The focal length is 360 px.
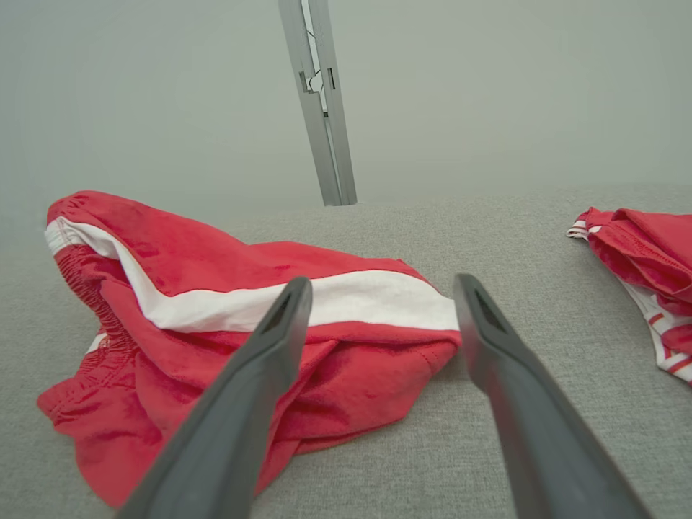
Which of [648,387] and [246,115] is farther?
[246,115]

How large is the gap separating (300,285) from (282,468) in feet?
0.415

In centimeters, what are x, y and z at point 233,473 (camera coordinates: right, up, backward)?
(-1.9, -3.6, -6.1)

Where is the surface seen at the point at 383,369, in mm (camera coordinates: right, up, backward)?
(20, -56, -181)

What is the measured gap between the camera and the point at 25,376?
0.895 feet

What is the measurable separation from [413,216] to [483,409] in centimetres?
24.2

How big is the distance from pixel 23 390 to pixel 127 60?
65.1 cm

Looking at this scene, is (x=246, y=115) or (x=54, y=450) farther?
(x=246, y=115)

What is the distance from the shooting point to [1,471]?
0.697ft

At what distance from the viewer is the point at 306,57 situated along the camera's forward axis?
0.631 m

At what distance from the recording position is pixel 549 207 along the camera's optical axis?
36.8 centimetres

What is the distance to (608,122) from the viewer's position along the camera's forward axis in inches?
23.78

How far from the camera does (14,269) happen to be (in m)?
0.448

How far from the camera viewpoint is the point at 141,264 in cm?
25.0

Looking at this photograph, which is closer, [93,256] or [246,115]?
[93,256]

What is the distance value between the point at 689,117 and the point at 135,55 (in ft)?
3.346

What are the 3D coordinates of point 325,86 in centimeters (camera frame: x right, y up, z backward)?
(-3.6, 31.8, -65.3)

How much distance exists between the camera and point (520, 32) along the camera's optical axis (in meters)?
0.556

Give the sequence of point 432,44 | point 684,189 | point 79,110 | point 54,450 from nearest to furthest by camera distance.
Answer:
point 54,450 < point 684,189 < point 432,44 < point 79,110

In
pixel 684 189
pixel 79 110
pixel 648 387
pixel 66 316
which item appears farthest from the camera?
pixel 79 110

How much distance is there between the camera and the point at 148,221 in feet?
0.911

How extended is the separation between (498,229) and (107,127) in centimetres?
80.8

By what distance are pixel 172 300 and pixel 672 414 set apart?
0.960 feet
